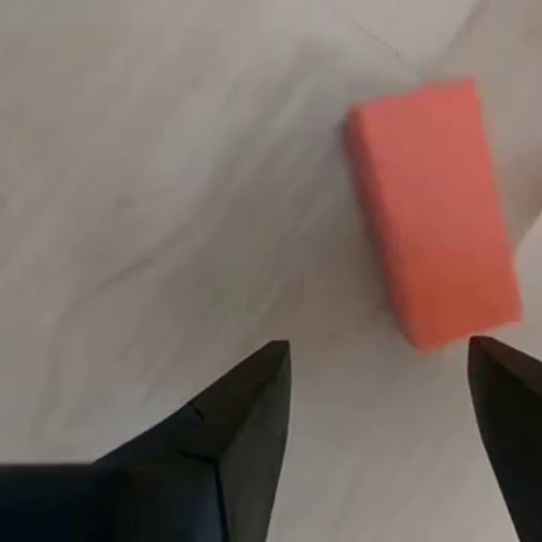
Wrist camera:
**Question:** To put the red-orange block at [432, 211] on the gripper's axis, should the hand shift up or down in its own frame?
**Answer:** up

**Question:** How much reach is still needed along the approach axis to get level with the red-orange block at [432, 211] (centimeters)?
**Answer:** 1.4

